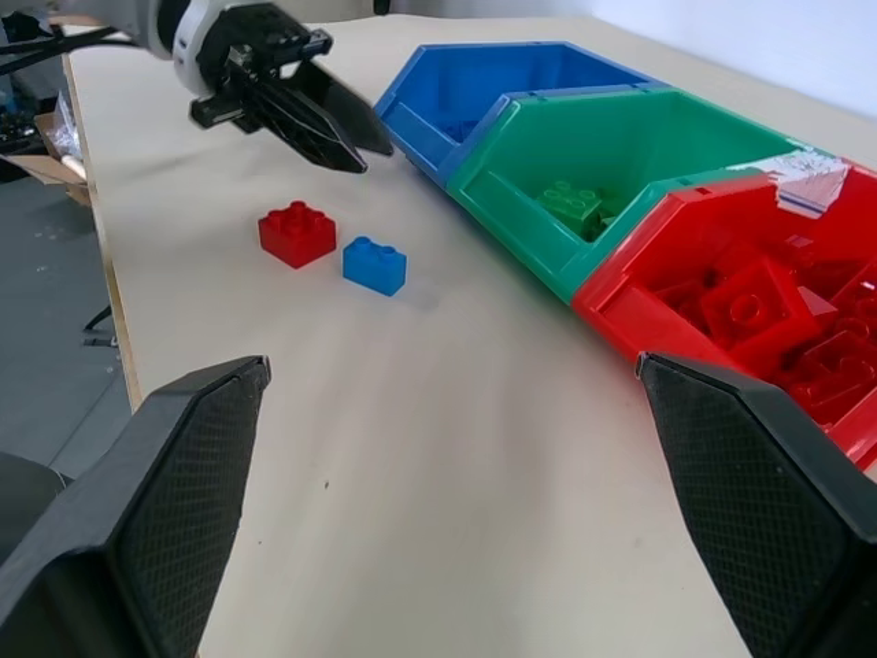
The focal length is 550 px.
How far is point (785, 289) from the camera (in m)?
0.219
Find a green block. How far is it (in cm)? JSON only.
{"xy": [637, 144], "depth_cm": 38.3}
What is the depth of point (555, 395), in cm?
24.9
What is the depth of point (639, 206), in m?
0.252
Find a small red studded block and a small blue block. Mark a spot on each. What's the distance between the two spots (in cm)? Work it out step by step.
Small red studded block: pixel (296, 233), depth ≈ 29.9 cm
Small blue block: pixel (373, 266), depth ≈ 29.1 cm
Difference across the image ≈ 4.7 cm
Depth difference = 29.9 - 29.1 = 0.8 cm
Distance = sqrt(difference across the image^2 + depth difference^2) = sqrt(4.7^2 + 0.8^2) = 4.8 cm
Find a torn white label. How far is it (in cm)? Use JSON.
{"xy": [809, 177], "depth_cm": 28.0}
